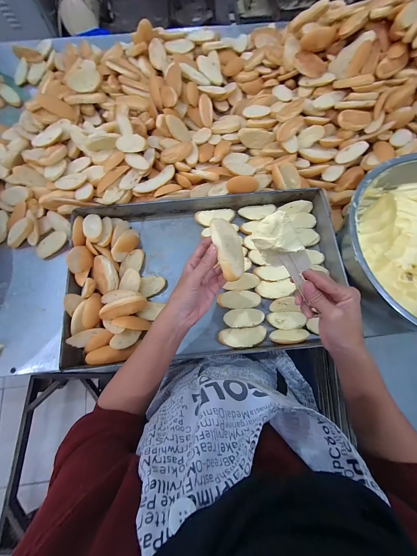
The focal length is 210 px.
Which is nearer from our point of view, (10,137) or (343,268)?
(343,268)

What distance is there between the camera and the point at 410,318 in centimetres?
34.4

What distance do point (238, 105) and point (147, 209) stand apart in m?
0.42

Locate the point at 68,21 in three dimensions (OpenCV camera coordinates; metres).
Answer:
(-0.920, -1.684, 1.346)

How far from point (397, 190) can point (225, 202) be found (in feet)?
1.37

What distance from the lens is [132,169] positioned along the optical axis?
0.50 meters

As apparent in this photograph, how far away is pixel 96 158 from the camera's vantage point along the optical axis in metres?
0.53

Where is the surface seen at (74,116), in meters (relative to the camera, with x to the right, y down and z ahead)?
(-0.361, -0.435, 0.555)

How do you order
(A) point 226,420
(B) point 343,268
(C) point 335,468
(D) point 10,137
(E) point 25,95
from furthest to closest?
(E) point 25,95
(D) point 10,137
(B) point 343,268
(A) point 226,420
(C) point 335,468

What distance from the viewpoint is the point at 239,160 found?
54.5 cm

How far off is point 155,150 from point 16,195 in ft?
1.25

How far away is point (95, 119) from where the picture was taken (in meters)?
0.59

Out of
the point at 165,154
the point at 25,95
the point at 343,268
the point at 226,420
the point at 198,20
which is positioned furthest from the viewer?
the point at 198,20

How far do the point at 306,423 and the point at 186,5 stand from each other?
2629 millimetres

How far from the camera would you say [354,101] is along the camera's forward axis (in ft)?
1.68

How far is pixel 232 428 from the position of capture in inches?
9.07

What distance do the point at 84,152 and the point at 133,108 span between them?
6.93 inches

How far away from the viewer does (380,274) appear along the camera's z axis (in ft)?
1.55

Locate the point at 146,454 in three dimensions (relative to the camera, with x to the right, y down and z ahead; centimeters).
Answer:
(-5.9, 16.7, 19.5)

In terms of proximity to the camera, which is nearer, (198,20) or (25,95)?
(25,95)

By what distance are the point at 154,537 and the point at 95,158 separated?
67.5 centimetres

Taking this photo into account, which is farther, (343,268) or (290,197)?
(290,197)

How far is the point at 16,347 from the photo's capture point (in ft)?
1.51
